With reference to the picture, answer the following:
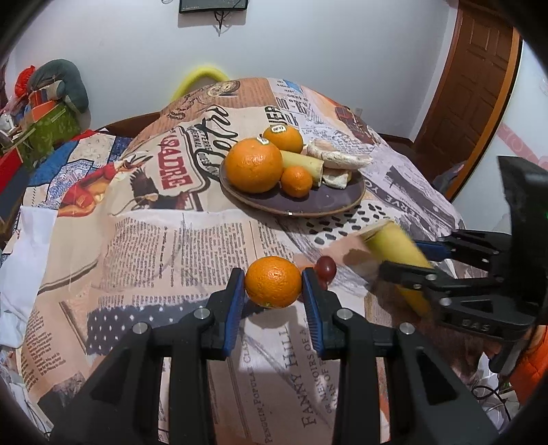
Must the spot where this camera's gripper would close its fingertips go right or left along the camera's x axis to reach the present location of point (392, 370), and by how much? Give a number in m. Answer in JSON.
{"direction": "right", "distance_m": 0.043}

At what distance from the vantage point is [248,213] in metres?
0.23

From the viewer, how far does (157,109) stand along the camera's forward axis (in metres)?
1.13

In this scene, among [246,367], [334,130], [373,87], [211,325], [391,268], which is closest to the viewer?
[211,325]

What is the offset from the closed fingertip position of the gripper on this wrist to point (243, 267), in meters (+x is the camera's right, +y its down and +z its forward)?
(-0.028, 0.007, 0.053)

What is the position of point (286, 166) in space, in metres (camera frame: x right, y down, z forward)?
(0.014, -0.067, 0.254)

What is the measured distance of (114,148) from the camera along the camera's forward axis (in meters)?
0.60

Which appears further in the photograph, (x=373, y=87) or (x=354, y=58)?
(x=373, y=87)

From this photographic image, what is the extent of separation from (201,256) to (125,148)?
2.509 feet

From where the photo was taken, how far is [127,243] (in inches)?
6.68

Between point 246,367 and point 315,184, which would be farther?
point 315,184

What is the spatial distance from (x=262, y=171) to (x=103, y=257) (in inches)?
7.51

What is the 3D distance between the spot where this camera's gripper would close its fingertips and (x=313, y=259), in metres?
0.08

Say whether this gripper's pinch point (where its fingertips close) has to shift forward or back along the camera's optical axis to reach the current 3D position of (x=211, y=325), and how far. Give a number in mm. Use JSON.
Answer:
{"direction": "back", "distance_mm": 58}

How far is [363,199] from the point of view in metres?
0.27

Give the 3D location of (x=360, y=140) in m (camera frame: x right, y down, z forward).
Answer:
(0.192, -0.182, 0.424)

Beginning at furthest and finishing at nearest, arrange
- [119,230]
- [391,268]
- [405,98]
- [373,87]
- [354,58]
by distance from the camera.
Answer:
[405,98] > [373,87] > [354,58] > [119,230] > [391,268]

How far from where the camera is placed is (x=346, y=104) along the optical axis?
149.8cm

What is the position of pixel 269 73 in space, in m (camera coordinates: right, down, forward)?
(-0.035, -1.004, 1.176)

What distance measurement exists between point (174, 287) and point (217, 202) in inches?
4.28

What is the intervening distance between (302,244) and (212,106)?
1.246 feet

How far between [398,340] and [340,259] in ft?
0.48

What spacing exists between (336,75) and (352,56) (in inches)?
8.63

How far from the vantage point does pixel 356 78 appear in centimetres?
131.4

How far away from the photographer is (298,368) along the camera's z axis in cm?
12.2

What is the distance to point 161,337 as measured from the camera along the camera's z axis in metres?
0.06

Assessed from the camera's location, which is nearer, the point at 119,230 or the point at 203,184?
the point at 119,230
